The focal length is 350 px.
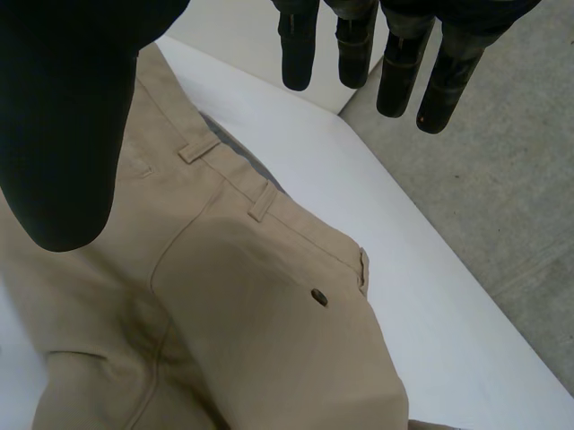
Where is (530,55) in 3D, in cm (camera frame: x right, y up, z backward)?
(44.3, 28.1, -62.8)

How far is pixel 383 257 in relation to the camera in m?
0.485

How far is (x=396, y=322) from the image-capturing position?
385 millimetres

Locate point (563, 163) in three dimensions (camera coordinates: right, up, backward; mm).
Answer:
(457, 79, -571)

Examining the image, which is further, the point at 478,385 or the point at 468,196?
the point at 468,196

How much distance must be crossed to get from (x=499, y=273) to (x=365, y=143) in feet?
1.379

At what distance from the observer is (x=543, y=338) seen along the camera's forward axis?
0.559 meters

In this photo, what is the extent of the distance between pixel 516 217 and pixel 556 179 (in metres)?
0.084

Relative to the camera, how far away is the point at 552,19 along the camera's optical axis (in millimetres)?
612

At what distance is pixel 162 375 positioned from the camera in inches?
7.11

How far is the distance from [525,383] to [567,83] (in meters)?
0.482

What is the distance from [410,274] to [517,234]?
0.259m

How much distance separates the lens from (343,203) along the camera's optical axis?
0.538 metres

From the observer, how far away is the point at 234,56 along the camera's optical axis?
71.4 centimetres

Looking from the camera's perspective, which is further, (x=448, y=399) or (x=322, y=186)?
(x=322, y=186)

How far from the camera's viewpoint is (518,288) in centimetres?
59.5

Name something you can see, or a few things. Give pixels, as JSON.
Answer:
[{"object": "tan cloth", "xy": [269, 296]}]

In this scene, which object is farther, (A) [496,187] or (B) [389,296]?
(A) [496,187]
